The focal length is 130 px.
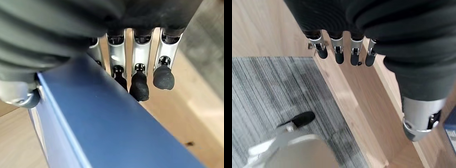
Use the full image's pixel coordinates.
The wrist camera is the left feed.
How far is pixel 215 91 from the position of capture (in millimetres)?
549

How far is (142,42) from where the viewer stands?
0.128 m

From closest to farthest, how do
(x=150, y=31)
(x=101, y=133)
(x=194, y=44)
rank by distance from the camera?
(x=101, y=133)
(x=150, y=31)
(x=194, y=44)

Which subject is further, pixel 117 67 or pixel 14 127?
pixel 14 127

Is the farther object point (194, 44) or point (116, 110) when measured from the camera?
point (194, 44)

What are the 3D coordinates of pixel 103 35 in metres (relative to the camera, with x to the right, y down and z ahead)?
(-0.005, -0.026, 0.074)

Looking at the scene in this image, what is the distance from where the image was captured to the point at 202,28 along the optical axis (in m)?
0.536

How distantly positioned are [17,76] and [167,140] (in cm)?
8.8

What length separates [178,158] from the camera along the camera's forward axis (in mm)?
63

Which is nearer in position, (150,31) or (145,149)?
(145,149)

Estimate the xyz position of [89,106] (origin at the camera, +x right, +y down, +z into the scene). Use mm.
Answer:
(-12, 13, 71)

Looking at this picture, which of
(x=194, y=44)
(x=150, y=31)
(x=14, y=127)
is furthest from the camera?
(x=194, y=44)

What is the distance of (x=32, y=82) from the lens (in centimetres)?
8.1

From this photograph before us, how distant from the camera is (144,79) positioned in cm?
13.0

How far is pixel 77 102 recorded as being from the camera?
0.072 metres

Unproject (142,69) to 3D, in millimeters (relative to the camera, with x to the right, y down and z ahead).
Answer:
(32, -15, 140)

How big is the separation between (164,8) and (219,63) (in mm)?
624

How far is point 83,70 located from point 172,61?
0.303 ft

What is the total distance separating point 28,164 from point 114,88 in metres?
0.463

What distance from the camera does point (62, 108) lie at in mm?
66

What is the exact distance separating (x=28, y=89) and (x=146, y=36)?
0.103m

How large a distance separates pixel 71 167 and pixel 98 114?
30 millimetres

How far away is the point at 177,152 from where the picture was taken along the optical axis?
0.215 feet
